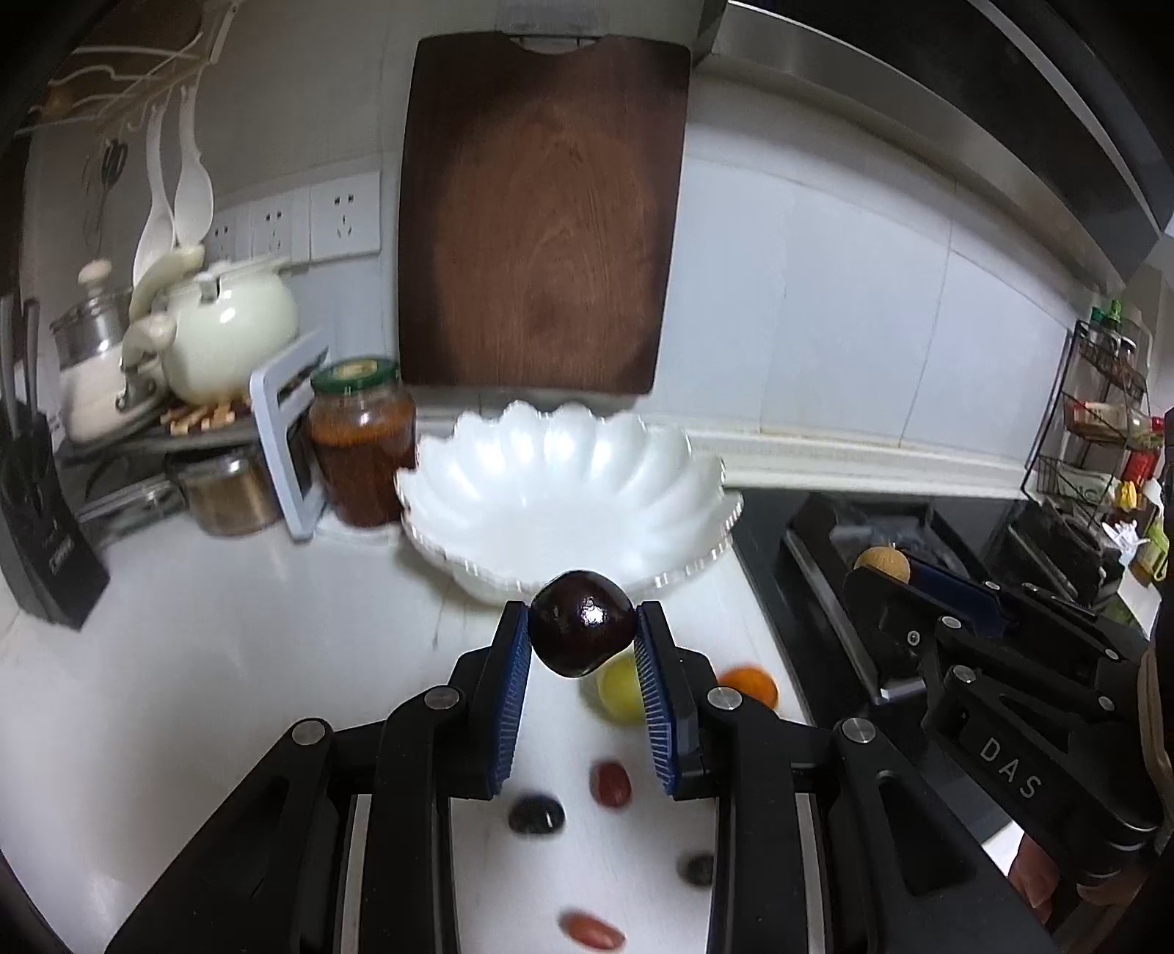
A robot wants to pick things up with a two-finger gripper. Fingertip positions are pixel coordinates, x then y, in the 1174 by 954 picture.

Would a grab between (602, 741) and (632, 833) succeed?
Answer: Yes

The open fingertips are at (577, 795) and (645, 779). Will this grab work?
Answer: Yes

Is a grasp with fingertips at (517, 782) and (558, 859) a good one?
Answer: Yes

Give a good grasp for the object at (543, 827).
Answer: [[536, 855], [537, 785]]

